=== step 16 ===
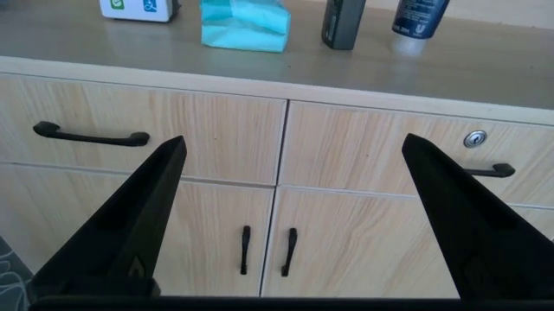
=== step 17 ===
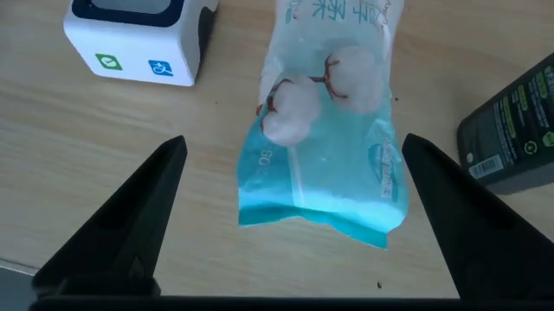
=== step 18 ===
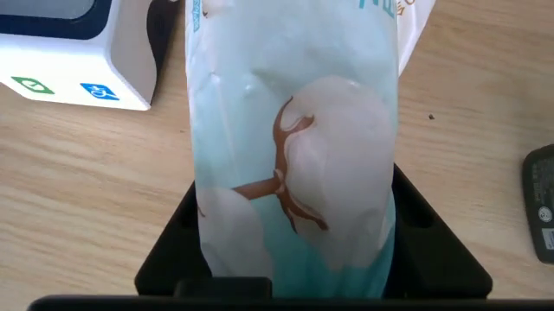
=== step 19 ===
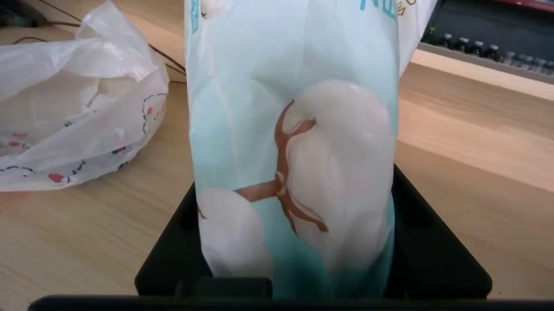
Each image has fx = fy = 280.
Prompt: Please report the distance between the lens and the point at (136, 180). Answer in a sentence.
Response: The camera is 31.4 centimetres from the point at (136, 180).

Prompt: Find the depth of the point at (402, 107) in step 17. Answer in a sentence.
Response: It's roughly 25.6 centimetres from the lens.

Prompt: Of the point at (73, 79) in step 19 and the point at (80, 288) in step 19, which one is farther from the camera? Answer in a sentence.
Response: The point at (73, 79) in step 19 is the farther one.

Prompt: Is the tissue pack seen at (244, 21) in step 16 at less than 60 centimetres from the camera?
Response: Yes.

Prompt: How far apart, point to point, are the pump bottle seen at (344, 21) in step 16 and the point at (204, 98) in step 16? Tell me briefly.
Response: Best guess: 22.1 centimetres.

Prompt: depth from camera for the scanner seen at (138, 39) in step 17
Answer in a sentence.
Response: It's about 21.2 centimetres away.

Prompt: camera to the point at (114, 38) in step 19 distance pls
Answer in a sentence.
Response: Its depth is about 41.1 centimetres.

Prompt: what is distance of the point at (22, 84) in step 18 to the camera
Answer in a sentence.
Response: It's 17.7 centimetres away.

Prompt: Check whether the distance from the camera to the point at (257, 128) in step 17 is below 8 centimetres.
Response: No.

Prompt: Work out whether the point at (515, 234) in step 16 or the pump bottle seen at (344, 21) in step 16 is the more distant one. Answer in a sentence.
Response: My answer is the pump bottle seen at (344, 21) in step 16.

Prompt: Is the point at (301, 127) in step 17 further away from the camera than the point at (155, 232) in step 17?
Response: Yes.

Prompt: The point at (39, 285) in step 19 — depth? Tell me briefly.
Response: 21.0 centimetres, roughly.

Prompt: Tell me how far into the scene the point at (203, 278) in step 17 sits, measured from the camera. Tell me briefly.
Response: Around 21.0 centimetres.

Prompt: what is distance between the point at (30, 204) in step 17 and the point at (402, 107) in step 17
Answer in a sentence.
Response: It comes to 32.2 centimetres.

